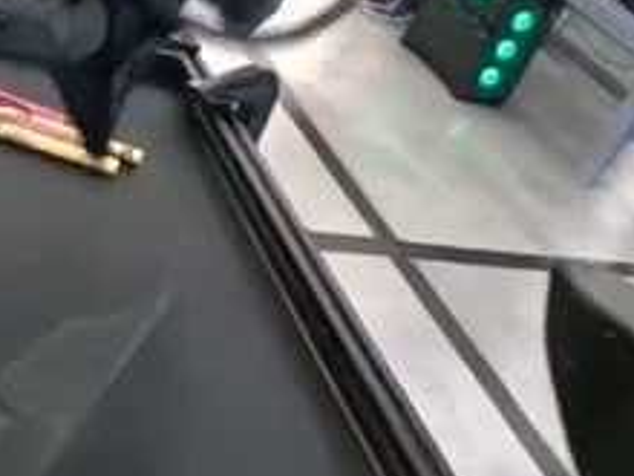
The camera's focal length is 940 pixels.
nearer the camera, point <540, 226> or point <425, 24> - Point <540, 226>.
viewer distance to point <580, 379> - 0.09m.
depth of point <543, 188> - 3.12m.
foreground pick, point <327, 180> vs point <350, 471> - Point <350, 471>.
